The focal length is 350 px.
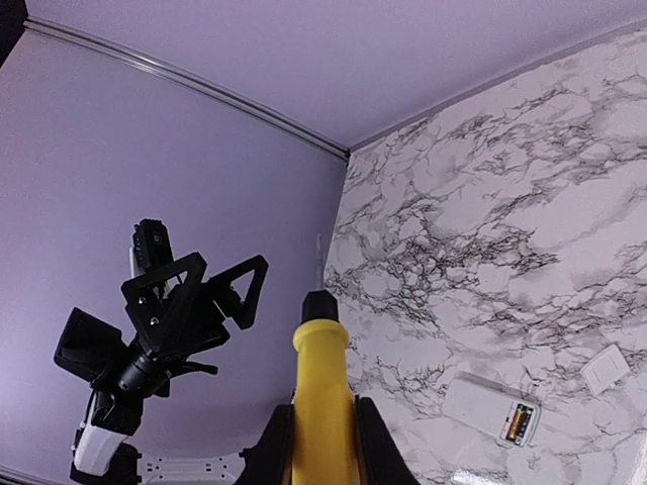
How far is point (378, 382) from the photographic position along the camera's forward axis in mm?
545

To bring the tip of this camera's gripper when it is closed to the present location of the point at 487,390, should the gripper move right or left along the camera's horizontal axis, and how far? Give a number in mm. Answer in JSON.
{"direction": "right", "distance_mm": 206}

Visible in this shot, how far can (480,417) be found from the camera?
1.157 feet

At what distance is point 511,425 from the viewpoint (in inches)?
12.41

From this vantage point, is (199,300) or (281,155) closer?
(199,300)

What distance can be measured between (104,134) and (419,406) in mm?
818

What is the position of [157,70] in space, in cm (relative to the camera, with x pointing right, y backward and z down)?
(-38.6, -72.2, -41.4)

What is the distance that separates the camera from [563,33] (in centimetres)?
37.8

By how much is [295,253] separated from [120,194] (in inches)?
17.47

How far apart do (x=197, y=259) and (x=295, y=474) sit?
207mm

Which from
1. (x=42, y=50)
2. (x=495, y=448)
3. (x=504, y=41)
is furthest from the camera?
(x=42, y=50)

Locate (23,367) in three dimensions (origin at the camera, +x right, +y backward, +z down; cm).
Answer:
(-61.7, -52.3, 26.9)

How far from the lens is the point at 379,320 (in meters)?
0.597

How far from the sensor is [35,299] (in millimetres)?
560

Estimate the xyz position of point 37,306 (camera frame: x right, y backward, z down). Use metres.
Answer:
(-0.581, -0.560, 0.140)

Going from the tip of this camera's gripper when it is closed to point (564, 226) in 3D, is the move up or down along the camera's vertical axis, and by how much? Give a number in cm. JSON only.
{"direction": "up", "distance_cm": 6.7}

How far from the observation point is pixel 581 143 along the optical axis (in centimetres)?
35.0

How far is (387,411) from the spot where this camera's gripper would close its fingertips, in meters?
0.480

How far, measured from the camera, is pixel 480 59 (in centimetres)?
50.4

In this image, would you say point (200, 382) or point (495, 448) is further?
point (200, 382)

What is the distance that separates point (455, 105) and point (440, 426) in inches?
21.61

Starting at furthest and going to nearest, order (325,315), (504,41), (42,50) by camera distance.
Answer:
(42,50) > (504,41) > (325,315)

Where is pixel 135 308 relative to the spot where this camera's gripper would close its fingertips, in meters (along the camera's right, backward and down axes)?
(-0.147, -0.159, 0.004)

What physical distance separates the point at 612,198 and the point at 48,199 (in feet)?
3.158

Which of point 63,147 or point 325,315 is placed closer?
point 325,315

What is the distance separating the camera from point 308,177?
91.8 cm

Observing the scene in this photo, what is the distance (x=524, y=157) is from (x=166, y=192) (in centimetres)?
70.2
